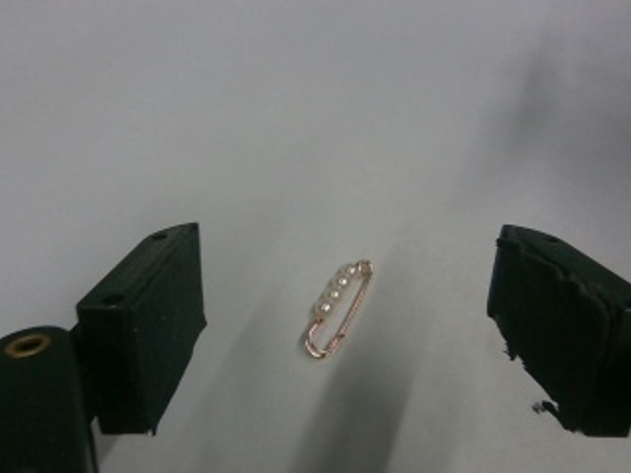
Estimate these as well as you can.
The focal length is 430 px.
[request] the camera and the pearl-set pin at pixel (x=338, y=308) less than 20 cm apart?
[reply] yes
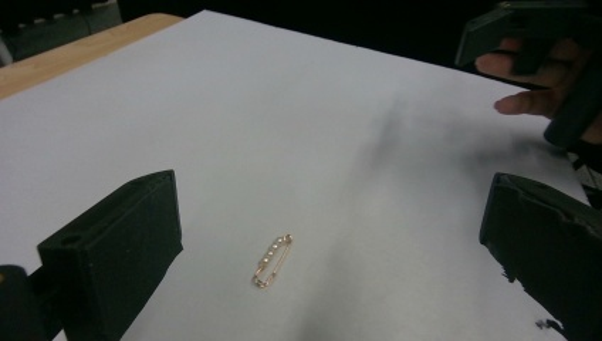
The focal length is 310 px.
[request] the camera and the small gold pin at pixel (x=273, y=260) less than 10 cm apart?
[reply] no
